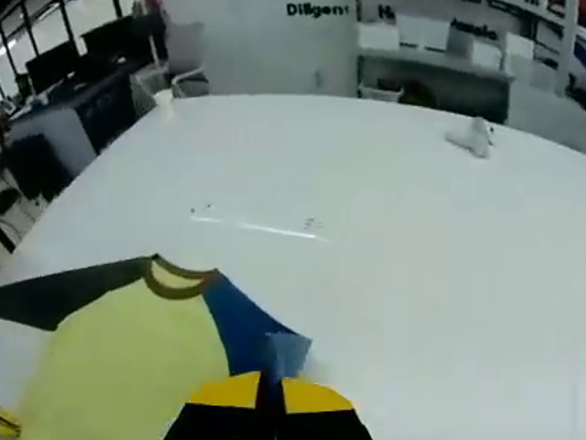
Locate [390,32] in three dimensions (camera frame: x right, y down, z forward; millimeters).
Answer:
(646, -1203, 1605)

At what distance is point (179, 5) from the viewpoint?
1941 mm

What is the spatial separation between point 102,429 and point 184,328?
196mm

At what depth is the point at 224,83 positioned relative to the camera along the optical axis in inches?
101.08

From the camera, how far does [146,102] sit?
2.09 metres

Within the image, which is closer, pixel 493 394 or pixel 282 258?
pixel 493 394

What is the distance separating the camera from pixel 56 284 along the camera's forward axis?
450mm

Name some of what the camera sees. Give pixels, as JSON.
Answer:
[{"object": "blue sleeve", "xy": [255, 337]}]

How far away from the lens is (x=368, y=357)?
13.82 inches

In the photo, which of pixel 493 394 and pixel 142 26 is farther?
pixel 142 26

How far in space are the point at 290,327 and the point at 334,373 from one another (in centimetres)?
8.8

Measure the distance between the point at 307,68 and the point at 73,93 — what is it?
1.92 m

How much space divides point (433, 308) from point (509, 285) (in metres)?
0.16

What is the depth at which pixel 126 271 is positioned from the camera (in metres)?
0.47

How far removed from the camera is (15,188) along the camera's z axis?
7.312 ft

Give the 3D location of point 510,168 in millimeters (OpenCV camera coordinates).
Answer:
(571, -141, 635)

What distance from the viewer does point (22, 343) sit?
0.35 meters
